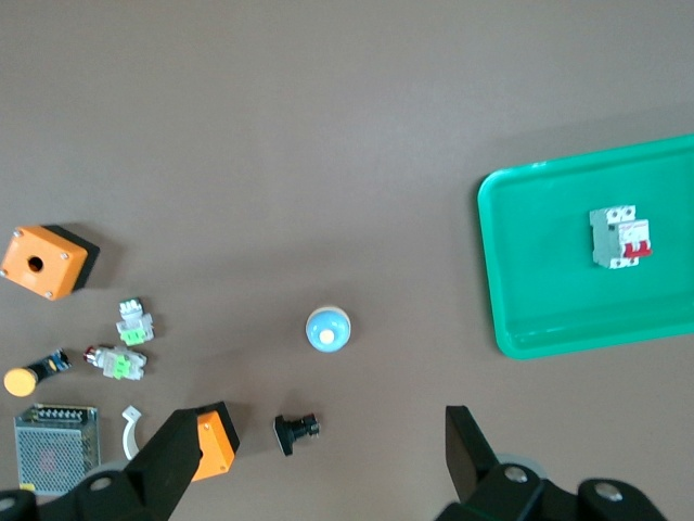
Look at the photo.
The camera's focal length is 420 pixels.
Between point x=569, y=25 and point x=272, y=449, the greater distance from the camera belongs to point x=272, y=449.
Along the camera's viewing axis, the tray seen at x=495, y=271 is 0.566 m out.
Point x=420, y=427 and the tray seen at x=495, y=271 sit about 0.263 m from each other.
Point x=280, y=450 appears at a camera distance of 0.651 m.
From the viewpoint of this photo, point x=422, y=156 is 0.567 m away.
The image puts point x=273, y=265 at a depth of 0.600 m.
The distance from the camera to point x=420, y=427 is 0.636 m.
